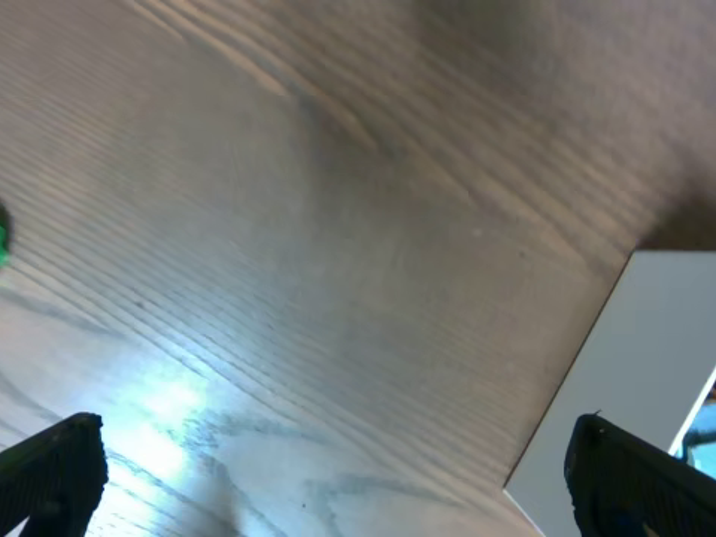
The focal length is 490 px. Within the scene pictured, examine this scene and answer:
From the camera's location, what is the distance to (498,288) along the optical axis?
32.8 cm

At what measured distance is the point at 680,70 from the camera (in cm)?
33.8

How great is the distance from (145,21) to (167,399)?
0.773ft

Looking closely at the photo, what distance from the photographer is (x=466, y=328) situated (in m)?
0.326

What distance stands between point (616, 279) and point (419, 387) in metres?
0.153

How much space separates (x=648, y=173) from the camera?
1.110ft

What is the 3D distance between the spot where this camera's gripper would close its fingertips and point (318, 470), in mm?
244

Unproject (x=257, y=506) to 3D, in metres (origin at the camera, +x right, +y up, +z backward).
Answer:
(-0.066, -0.156, -0.312)

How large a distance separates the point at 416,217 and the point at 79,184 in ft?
0.696

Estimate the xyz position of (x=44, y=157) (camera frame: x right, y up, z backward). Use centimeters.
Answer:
(-19.2, 6.8, -28.4)

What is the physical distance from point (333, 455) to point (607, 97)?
0.300 m

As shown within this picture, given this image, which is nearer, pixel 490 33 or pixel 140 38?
pixel 140 38

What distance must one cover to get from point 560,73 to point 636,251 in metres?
0.130

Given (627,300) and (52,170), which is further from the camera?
(627,300)

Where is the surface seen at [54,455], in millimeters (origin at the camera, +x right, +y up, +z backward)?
(-51, -31, -77)

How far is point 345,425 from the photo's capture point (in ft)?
1.043

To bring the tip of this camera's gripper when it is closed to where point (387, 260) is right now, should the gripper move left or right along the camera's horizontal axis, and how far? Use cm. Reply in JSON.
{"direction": "right", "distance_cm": 2.5}

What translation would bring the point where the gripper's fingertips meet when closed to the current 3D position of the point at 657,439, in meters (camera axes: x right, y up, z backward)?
(0.154, -0.050, -0.151)

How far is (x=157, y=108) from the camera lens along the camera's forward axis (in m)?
0.292

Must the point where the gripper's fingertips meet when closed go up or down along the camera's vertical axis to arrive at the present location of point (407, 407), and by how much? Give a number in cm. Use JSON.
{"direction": "down", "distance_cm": 5.8}

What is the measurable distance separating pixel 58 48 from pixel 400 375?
0.295 meters

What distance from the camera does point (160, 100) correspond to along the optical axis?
29.2 cm

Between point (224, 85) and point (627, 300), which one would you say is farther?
point (627, 300)

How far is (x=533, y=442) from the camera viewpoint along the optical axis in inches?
13.15

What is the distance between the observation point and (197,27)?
0.293 metres
